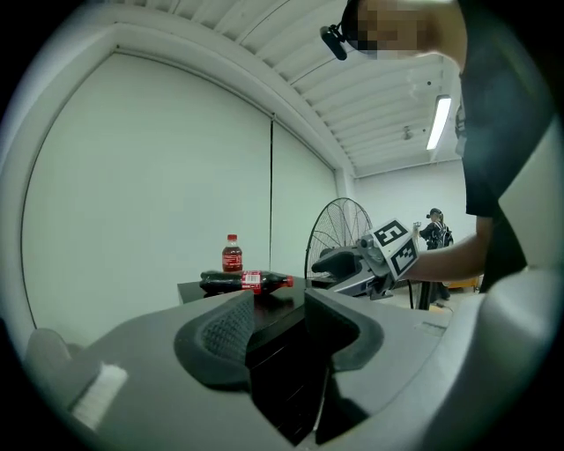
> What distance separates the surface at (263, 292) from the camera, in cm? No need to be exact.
About 30 centimeters.
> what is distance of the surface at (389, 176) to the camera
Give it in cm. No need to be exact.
About 252 centimeters.
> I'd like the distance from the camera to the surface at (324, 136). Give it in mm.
About 1719 millimeters.
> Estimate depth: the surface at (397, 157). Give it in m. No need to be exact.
About 2.23 meters.
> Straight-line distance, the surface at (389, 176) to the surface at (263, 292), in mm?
About 3611 millimeters.
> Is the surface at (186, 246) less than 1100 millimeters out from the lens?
Yes.
